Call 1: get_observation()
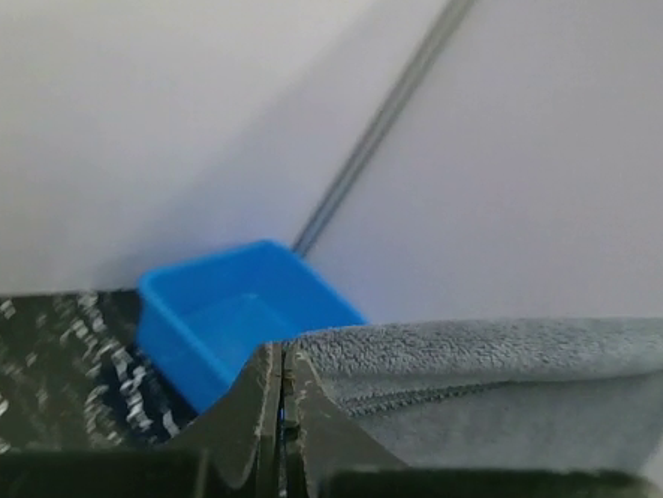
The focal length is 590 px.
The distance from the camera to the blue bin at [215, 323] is 42.1 in.
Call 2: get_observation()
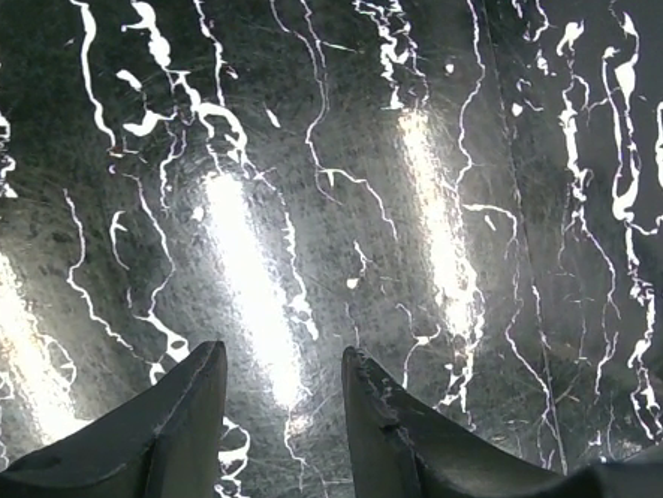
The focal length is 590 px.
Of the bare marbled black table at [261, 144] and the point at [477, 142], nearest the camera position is the bare marbled black table at [261, 144].
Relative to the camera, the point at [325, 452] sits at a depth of 12.7 in.
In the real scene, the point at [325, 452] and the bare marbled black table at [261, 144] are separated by 6.8 in, point to point.
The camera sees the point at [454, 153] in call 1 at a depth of 40.6 in.
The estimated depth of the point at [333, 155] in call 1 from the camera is 43.7 in.
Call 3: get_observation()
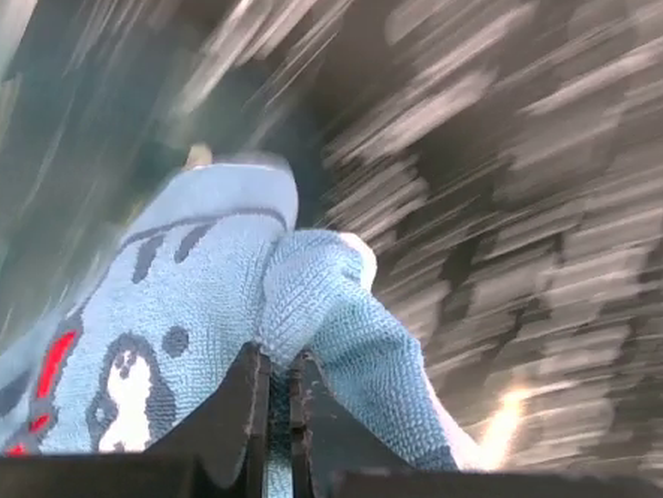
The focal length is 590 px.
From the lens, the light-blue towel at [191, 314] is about 6.2 in away.
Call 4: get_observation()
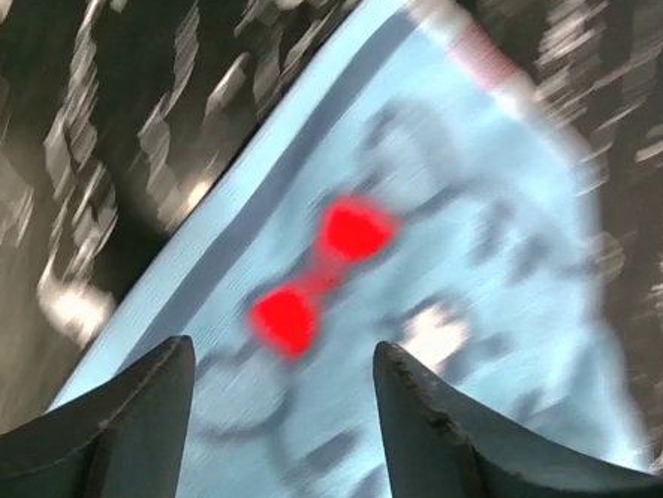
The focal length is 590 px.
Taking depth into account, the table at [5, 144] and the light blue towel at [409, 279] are 6.1 in apart.
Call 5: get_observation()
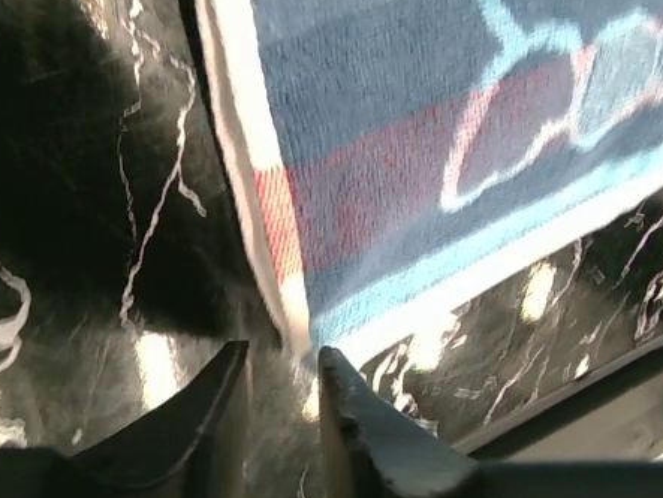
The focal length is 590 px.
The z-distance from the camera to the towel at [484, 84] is 6.0 in.
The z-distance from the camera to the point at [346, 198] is 5.7 in.
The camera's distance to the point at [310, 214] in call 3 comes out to 14.8 in.
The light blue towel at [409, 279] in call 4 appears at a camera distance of 9.1 in.
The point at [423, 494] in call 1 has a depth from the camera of 1.3 in.
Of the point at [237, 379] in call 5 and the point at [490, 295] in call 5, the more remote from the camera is the point at [490, 295] in call 5.
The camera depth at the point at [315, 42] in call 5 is 4.7 in.
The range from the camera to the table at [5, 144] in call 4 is 7.7 in.
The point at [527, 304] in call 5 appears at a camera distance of 8.9 in.
